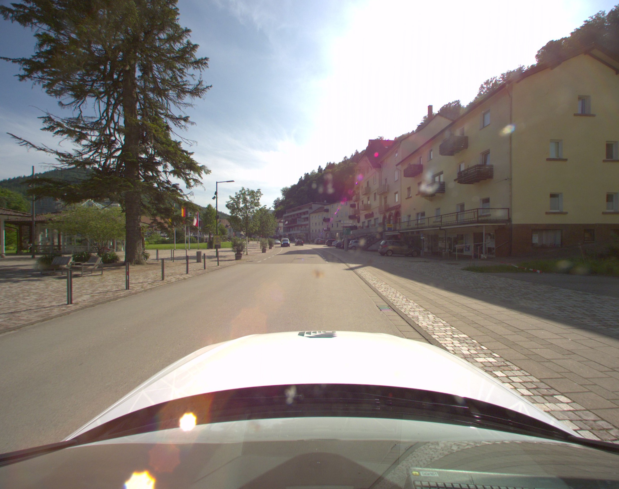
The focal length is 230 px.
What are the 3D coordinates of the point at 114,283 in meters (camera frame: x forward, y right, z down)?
(8.58, -7.40, 1.48)

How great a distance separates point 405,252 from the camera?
74.7 ft

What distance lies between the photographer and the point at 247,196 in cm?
2520

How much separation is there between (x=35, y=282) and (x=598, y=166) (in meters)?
32.4

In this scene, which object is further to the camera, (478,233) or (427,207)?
(427,207)

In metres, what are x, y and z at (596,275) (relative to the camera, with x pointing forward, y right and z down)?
(9.36, 11.44, 1.29)

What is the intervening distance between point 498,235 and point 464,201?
4752 mm

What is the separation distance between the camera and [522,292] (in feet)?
21.0

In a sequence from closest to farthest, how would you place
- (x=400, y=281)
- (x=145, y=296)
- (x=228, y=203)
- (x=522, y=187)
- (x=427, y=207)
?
(x=145, y=296) < (x=400, y=281) < (x=522, y=187) < (x=228, y=203) < (x=427, y=207)

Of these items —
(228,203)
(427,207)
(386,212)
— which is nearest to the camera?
(228,203)

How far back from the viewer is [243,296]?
250 inches

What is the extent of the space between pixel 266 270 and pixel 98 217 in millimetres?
18264

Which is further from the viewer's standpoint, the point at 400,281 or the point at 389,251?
the point at 389,251

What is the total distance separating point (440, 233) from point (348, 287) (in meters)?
20.5

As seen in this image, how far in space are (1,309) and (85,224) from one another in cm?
1989

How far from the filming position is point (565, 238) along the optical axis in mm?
16432

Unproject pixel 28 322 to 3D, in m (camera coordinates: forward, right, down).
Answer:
(4.70, -5.80, 1.59)

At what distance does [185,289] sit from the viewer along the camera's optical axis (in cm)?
771

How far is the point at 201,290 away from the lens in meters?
7.38

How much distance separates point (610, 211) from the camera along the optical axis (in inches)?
658

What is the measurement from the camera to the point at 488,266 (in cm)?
1109

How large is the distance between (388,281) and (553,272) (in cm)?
776

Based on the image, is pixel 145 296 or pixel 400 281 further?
pixel 400 281
